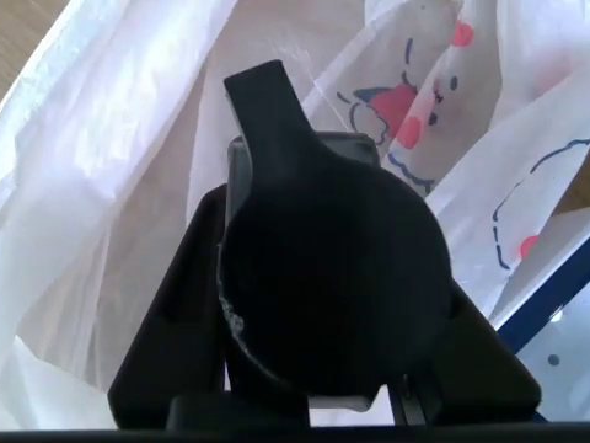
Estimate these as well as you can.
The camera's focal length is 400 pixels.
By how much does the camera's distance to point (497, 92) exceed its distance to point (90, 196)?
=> ~1.1 in
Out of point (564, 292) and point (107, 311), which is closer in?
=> point (564, 292)
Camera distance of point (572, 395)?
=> ~5.7 in
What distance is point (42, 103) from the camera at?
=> ~5.9 in
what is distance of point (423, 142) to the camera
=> ~8.4 in
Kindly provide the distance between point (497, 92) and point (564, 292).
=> ~4.1 in
